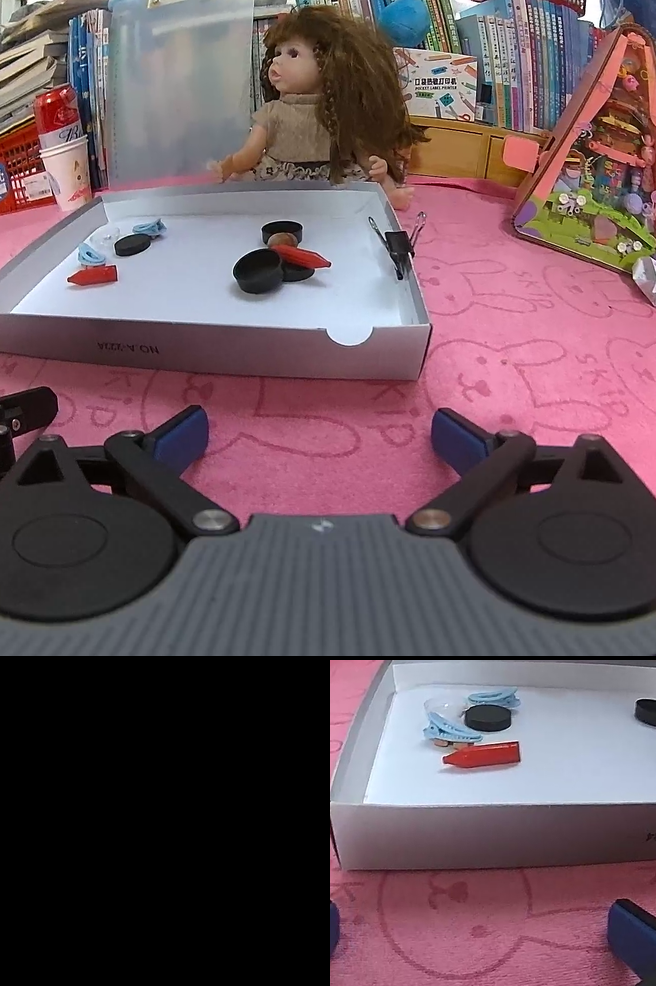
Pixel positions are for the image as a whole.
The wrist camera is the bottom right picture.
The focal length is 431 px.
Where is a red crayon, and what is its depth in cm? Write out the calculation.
Pixel: (483, 754)
Edge pixels: (442, 760), (520, 751)
Size in the image = √((520 − 442)² + (760 − 751)²) = 79 px
Actual size ≈ 4.6 cm
Distance = focal length × actual size ÷ size in the image = 431 × 4.6 ÷ 79 = 25.1 cm
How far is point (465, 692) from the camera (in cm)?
34.3
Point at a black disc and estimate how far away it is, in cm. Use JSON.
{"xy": [489, 718], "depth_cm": 28.9}
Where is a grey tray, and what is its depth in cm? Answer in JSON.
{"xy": [594, 837], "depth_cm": 17.1}
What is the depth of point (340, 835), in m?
0.169
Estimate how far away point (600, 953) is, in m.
0.148
